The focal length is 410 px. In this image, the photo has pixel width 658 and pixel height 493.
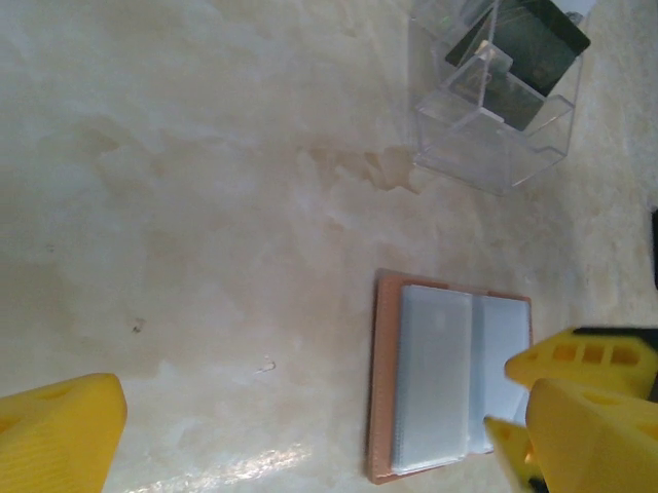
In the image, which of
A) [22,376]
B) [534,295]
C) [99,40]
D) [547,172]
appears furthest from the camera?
[547,172]

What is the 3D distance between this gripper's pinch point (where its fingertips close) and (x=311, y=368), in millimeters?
95

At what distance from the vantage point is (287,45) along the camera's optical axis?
0.633 feet

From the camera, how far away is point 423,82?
25.2 cm

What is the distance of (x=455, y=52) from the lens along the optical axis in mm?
230

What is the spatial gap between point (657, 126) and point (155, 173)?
0.680 m

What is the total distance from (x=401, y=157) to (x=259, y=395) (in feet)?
0.495

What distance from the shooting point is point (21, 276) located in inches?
4.91

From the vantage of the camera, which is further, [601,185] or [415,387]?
[601,185]

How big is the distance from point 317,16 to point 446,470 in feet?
0.866

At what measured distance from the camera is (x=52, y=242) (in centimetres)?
13.1

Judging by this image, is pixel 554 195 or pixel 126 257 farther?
pixel 554 195

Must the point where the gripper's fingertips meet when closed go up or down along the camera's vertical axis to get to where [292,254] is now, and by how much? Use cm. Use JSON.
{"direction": "up", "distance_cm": 3.2}

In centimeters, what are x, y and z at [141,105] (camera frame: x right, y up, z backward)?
(-6.8, 5.4, -15.1)

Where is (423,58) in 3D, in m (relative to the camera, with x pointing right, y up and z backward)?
(0.064, 0.121, -0.254)

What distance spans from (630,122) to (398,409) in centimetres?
50.6

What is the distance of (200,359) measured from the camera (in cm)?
15.6

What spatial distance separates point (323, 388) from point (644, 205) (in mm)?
520

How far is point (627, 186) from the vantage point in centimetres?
47.0

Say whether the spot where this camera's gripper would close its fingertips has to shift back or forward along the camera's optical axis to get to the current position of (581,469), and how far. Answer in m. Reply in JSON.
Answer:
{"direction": "back", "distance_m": 0.018}

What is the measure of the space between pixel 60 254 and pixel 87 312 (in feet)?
0.070

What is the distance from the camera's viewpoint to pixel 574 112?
1.288 feet

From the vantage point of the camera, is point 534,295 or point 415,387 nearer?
point 415,387

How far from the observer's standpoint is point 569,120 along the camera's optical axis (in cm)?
38.0

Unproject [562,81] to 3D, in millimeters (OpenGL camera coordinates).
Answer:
(229, 160, -381)

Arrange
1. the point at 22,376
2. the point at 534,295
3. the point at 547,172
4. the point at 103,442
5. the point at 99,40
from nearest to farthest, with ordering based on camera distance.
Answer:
1. the point at 103,442
2. the point at 22,376
3. the point at 99,40
4. the point at 534,295
5. the point at 547,172

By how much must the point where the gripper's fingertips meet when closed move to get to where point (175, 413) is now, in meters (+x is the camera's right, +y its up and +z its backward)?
(-0.055, -0.026, -0.055)
